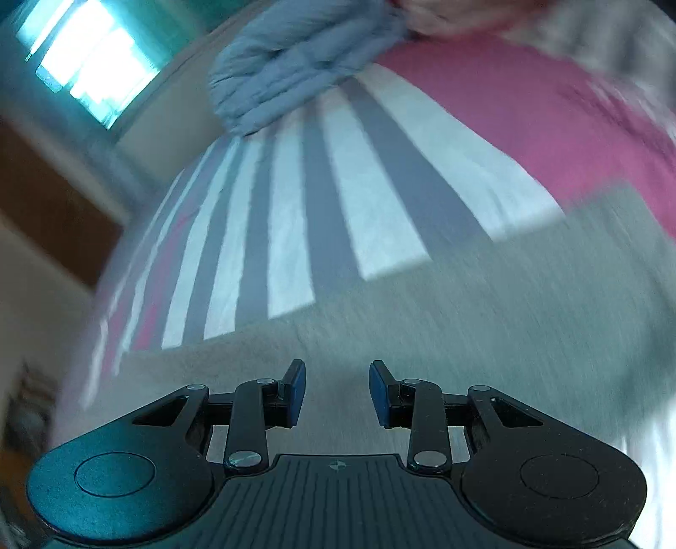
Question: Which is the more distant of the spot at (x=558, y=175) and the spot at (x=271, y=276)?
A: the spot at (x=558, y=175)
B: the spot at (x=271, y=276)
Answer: B: the spot at (x=271, y=276)

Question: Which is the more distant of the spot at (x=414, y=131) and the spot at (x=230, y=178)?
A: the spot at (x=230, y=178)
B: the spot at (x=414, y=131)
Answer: A: the spot at (x=230, y=178)

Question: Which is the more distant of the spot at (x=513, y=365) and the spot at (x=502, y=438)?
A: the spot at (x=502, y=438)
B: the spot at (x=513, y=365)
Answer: B: the spot at (x=513, y=365)

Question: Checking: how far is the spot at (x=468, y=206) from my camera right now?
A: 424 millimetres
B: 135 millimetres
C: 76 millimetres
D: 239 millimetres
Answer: D: 239 millimetres

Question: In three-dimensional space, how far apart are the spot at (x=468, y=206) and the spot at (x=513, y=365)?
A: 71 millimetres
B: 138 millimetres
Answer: B: 138 millimetres

